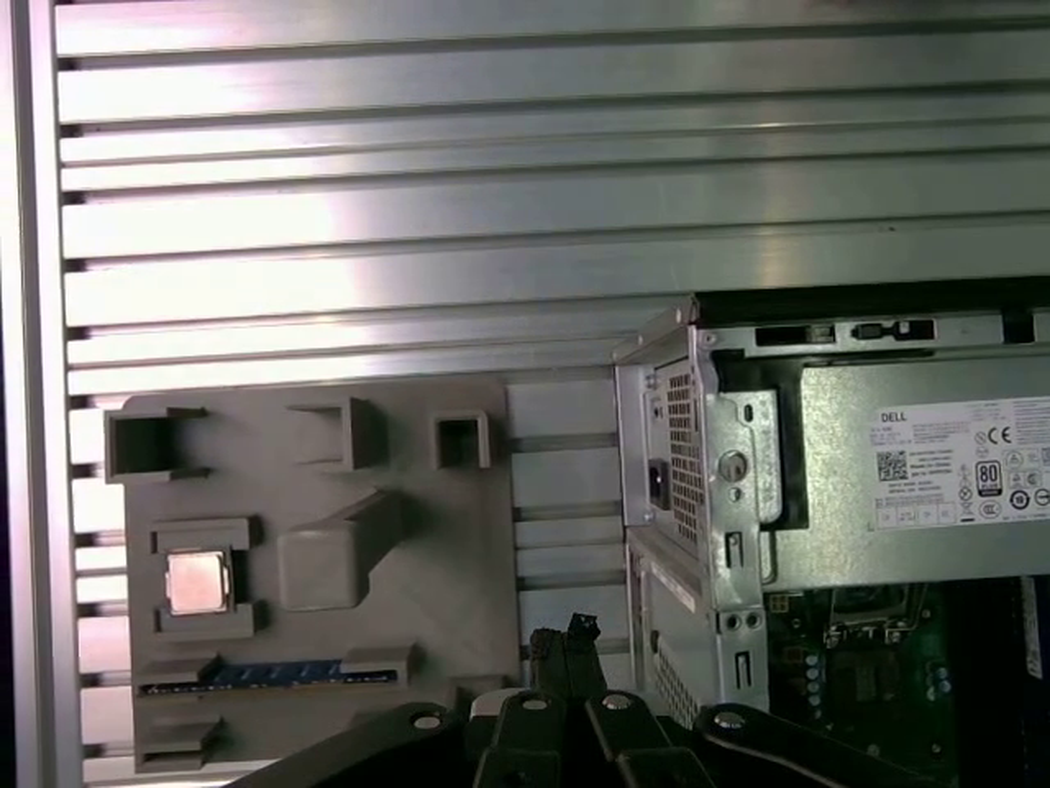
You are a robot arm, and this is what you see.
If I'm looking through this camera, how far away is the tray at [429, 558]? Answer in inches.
14.6 inches
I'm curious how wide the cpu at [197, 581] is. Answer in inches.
1.4 inches
